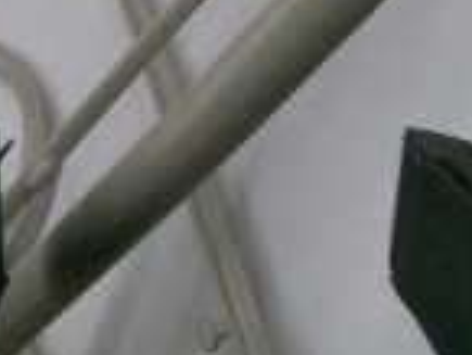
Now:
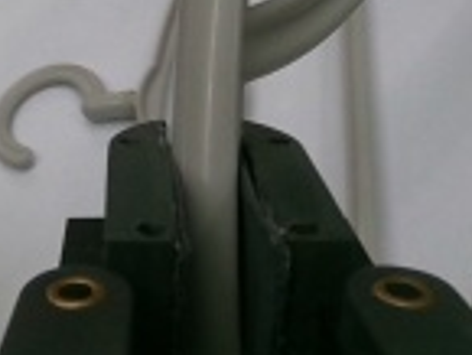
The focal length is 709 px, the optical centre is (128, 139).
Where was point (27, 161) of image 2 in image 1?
out of view
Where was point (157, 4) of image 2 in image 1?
out of view
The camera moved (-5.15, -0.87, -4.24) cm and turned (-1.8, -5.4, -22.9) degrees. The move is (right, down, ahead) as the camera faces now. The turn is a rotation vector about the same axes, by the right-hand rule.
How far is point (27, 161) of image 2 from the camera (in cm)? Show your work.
Match in image 1: out of view, so can't triangulate
Depth ≈ 35.0 cm
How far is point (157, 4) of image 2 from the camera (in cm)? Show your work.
Match in image 1: out of view, so can't triangulate
Depth ≈ 39.0 cm
